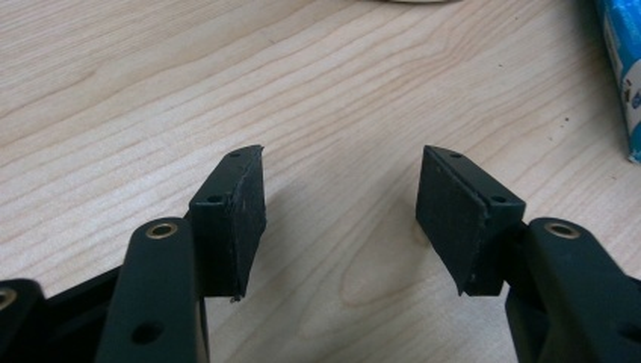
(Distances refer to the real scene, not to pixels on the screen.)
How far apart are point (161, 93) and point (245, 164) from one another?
0.071m

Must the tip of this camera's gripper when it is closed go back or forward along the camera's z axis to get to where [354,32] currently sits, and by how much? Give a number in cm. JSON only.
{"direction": "forward", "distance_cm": 3.5}

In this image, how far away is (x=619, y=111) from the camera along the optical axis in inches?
5.09

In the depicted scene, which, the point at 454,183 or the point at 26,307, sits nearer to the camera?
the point at 26,307

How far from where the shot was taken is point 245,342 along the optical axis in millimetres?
92

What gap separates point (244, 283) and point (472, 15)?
15.6 cm

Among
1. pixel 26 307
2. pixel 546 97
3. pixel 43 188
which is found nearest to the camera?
pixel 26 307

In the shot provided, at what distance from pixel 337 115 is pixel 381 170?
2.8 cm

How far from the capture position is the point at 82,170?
4.51 inches

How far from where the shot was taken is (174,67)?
136 millimetres

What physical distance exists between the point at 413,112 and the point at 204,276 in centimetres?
9.6

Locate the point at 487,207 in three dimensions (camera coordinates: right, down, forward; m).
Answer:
(0.034, 0.005, 0.068)

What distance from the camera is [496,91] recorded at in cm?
13.3

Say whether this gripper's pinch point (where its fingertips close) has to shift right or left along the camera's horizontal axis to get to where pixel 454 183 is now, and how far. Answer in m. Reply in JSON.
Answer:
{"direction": "right", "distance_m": 0.022}

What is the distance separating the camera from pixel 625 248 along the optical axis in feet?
0.343

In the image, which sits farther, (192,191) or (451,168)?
(192,191)

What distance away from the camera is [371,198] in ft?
0.366

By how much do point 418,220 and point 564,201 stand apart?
52mm

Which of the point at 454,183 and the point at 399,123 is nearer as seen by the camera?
the point at 454,183

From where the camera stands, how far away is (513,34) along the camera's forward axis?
148 mm

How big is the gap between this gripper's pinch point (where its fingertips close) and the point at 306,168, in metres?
0.017

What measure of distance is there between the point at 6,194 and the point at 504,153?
17.5 centimetres

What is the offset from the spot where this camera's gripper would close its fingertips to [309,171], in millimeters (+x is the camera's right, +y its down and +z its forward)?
(-14, -5, 4)

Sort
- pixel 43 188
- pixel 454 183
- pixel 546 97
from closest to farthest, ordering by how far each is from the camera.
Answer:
pixel 454 183 < pixel 43 188 < pixel 546 97

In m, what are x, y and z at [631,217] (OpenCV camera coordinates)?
(0.104, 0.012, 0.109)

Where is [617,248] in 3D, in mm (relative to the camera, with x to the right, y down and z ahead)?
(95, 21, 104)

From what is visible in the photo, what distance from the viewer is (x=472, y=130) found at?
4.90 inches
